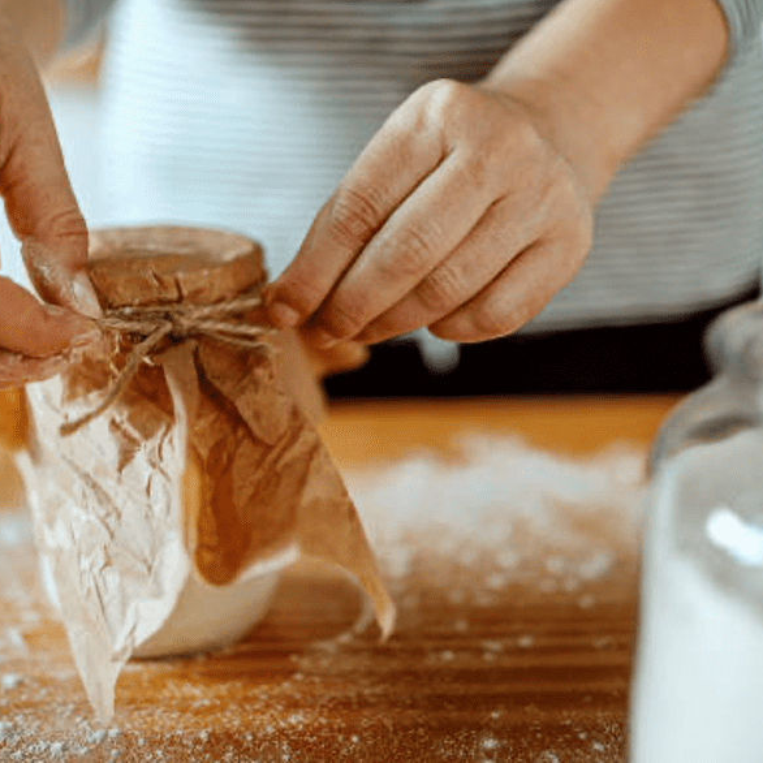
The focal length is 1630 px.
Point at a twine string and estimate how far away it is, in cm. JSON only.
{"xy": [171, 332], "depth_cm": 48.6}
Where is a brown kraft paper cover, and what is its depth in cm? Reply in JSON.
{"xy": [169, 455], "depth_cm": 48.6}
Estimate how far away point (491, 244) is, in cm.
49.1
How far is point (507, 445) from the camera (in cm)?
71.0
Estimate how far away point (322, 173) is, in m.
0.70
